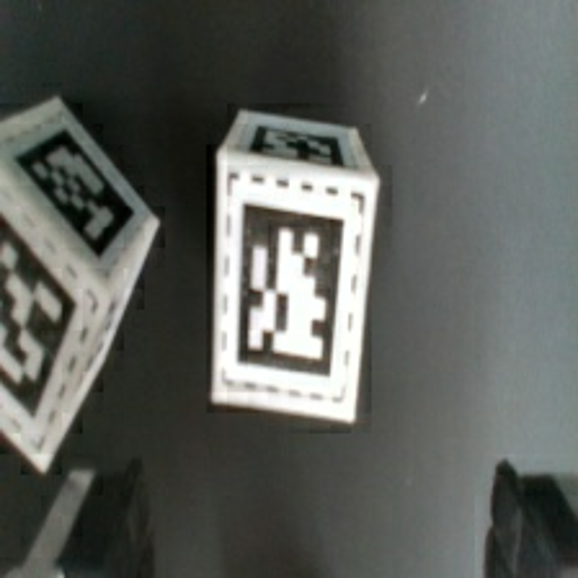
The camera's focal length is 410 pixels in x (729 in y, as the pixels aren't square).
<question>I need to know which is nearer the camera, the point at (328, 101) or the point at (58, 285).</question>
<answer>the point at (58, 285)</answer>
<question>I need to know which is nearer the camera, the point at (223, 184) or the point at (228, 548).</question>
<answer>the point at (223, 184)</answer>
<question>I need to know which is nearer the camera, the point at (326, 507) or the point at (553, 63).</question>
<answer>the point at (553, 63)</answer>
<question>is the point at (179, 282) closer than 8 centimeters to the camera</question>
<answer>no</answer>
